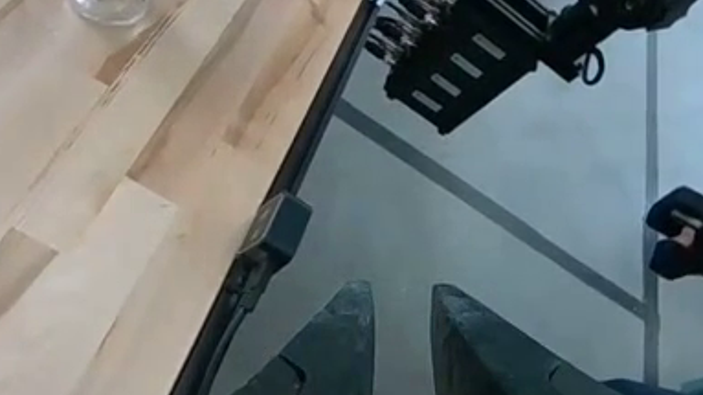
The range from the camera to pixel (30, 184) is 38.0 cm.
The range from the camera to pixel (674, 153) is 265.6 cm.
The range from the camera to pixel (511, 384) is 6.8 cm.
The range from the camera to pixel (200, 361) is 38.7 cm.
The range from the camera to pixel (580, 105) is 241.0 cm.
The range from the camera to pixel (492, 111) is 208.5 cm.
